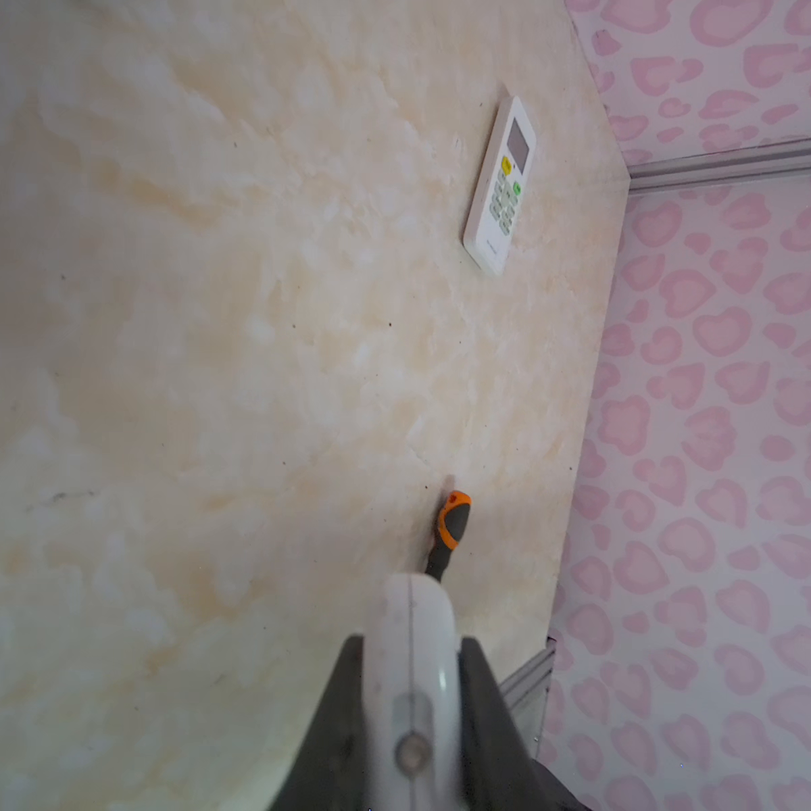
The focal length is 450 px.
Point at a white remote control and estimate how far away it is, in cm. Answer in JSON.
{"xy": [509, 153], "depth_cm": 38.1}
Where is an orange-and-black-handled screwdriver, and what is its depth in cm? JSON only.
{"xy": [451, 522], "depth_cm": 38.4}
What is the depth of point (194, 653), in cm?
23.2
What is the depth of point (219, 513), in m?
0.232
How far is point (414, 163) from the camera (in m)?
0.313
